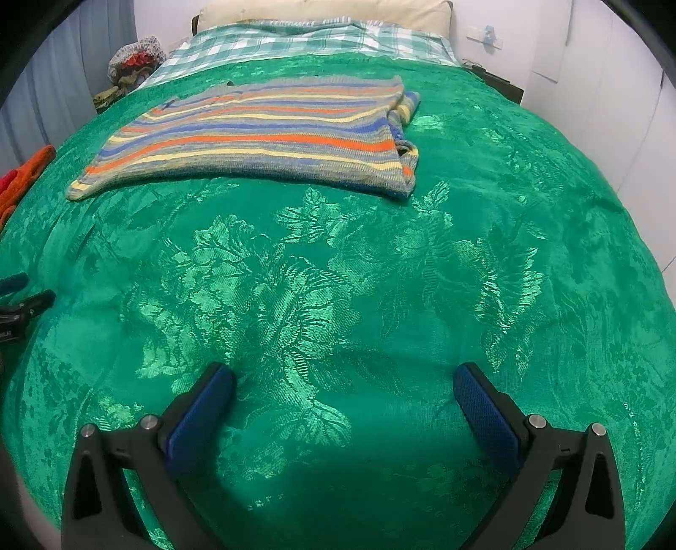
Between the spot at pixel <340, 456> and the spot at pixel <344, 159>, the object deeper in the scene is the spot at pixel <344, 159>.
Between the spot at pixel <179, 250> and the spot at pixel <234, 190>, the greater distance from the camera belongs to the spot at pixel <234, 190>.
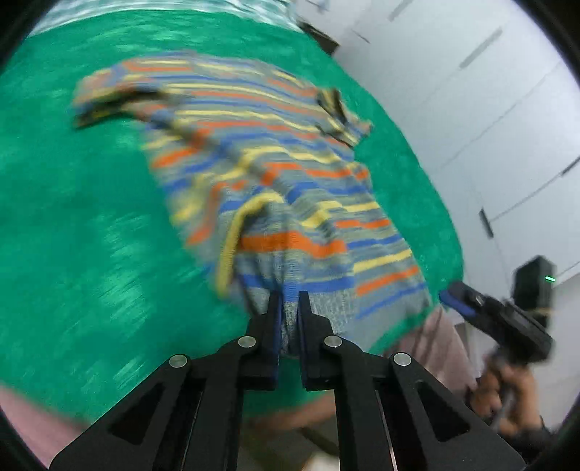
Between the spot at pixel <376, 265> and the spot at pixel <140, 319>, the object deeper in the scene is the spot at pixel <376, 265>.
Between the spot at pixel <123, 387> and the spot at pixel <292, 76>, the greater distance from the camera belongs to the spot at pixel <292, 76>.
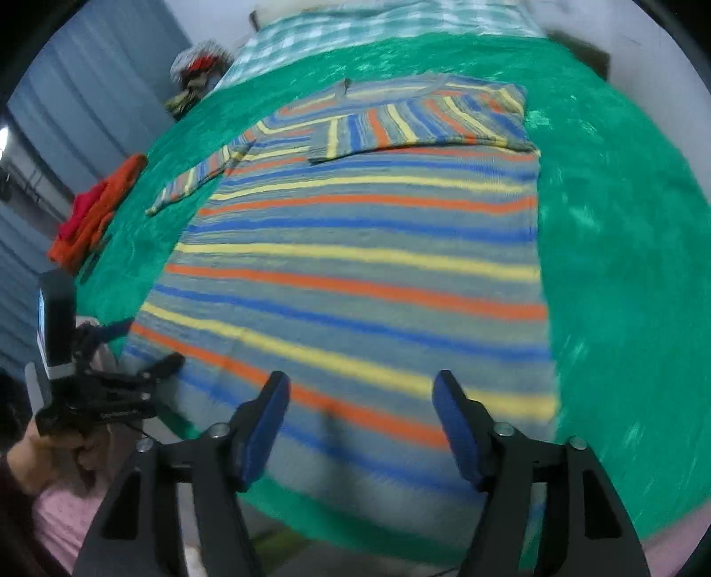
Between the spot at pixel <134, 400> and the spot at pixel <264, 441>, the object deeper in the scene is the spot at pixel <134, 400>.
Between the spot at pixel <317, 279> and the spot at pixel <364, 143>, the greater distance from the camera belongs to the spot at pixel <364, 143>.
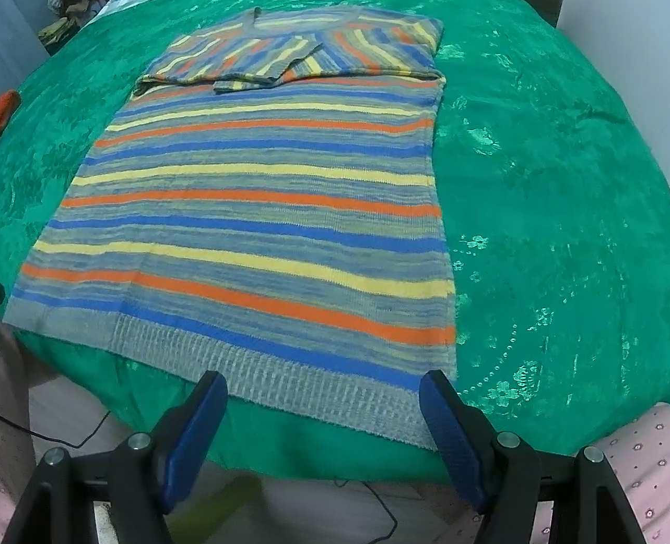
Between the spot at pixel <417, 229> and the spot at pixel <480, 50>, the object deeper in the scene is the spot at pixel <480, 50>.
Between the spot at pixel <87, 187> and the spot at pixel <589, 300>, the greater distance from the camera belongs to the spot at pixel <87, 187>.
